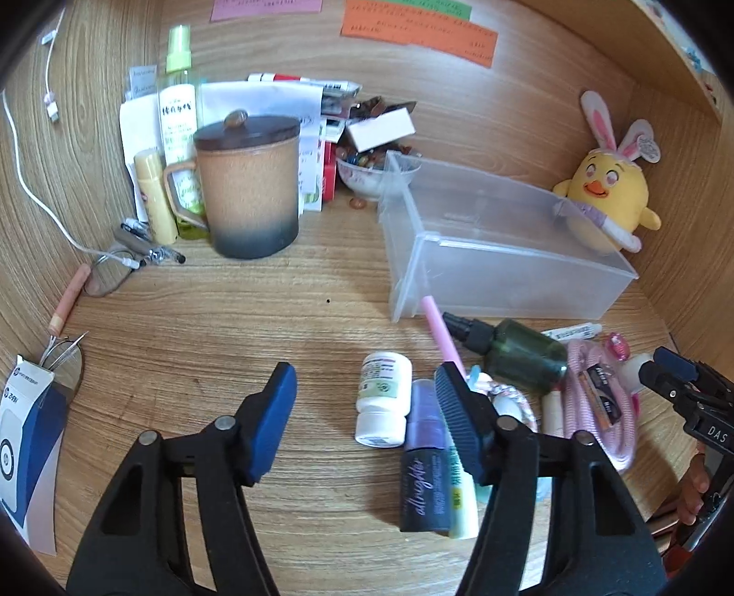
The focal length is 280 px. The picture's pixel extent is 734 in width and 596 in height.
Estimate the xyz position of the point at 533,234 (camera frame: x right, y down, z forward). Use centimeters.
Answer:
(23.3, -8.6, 33.5)

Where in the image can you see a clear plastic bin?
(500,262)

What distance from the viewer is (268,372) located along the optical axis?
0.165 metres

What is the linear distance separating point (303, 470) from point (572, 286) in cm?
24.2

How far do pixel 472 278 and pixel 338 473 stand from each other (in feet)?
0.485

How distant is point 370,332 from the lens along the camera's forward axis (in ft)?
0.650

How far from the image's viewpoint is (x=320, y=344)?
18.5 centimetres

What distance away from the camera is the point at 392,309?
207 millimetres

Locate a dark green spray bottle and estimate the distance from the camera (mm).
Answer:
(514,351), 157 mm

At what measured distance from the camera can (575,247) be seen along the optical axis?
0.925 ft

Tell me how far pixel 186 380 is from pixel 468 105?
44.9cm

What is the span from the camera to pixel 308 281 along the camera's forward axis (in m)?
0.226

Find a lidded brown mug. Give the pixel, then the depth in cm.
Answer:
[248,188], 18.5 cm

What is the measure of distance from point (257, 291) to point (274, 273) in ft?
0.080

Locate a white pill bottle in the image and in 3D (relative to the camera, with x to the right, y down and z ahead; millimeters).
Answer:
(383,399), at (9, 52, 134)

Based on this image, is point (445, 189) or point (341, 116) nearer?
point (341, 116)

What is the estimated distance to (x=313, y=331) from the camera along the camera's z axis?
19.2 centimetres

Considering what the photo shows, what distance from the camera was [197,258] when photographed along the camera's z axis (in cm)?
22.9

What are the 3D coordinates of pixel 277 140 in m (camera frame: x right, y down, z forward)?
(-0.062, -0.110, 0.171)

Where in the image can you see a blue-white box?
(28, 454)

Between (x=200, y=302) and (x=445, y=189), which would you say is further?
(x=445, y=189)

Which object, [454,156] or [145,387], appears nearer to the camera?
[145,387]

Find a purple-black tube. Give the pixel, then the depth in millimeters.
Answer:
(425, 463), 113 millimeters
